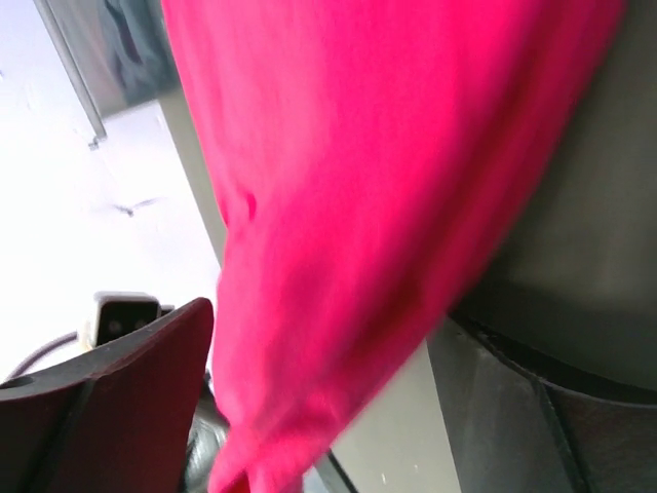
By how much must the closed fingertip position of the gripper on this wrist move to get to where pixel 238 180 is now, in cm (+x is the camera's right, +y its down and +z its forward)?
(-3.9, -5.3, 4.3)

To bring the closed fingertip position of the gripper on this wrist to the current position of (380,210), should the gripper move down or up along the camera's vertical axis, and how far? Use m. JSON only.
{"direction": "up", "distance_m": 0.030}

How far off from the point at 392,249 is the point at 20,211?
0.757 meters

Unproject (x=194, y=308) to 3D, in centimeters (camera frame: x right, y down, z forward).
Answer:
(-4.2, 1.8, 12.6)

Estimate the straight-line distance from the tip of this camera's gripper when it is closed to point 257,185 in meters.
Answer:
0.061

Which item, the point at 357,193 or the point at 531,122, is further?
the point at 357,193

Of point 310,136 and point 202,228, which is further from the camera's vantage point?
point 202,228

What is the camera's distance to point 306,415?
0.127 metres

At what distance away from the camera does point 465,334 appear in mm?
109

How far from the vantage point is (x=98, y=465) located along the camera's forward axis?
73 mm

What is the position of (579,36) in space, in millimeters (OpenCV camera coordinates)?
(43, -37, 68)

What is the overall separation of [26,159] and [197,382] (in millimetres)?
689

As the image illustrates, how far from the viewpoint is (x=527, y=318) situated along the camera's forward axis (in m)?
0.109

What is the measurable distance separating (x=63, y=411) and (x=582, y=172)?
0.103 m

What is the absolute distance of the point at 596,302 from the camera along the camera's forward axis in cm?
8.8

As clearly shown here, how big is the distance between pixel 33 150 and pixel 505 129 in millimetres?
756

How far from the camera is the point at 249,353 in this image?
0.433 ft

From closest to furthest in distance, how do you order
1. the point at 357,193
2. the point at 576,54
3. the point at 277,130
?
the point at 576,54 < the point at 357,193 < the point at 277,130

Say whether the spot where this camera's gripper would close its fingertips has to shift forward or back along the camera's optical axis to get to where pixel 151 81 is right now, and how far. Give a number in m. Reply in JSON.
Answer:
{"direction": "forward", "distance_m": 0.277}

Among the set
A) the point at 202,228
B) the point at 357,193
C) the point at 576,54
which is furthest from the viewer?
the point at 202,228

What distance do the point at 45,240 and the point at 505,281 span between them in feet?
2.552

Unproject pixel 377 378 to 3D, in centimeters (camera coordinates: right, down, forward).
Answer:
(1.5, 3.8, 12.0)

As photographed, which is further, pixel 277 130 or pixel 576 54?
pixel 277 130

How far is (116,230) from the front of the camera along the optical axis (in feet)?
2.379

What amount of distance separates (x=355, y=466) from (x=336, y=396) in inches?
12.42

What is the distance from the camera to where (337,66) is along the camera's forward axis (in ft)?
0.324

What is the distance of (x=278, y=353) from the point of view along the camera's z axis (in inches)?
4.86
